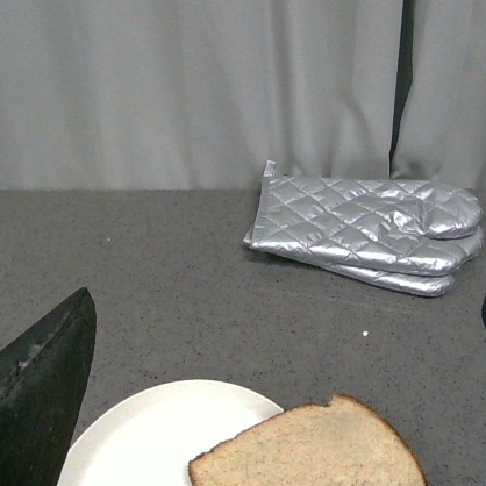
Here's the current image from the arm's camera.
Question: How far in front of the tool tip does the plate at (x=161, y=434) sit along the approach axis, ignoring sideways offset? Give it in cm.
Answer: approximately 13.9 cm

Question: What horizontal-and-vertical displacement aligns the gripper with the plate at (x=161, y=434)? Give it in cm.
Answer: 7.0 cm to the left, 25.0 cm down

